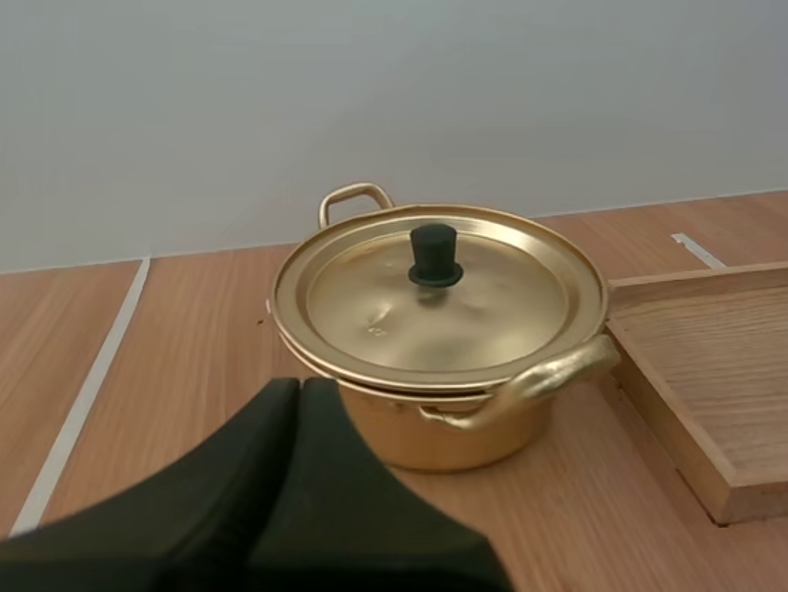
Q: Estimate the black knob's real width, not how big it looks in the image.
A: 2.1 cm
Q: Checking: how far is the wooden tray near (711, 371) from the black knob near (435, 268)?
A: Just about 17.1 cm.
Q: How long is the black knob in actual size?
A: Roughly 3.1 cm at its longest.
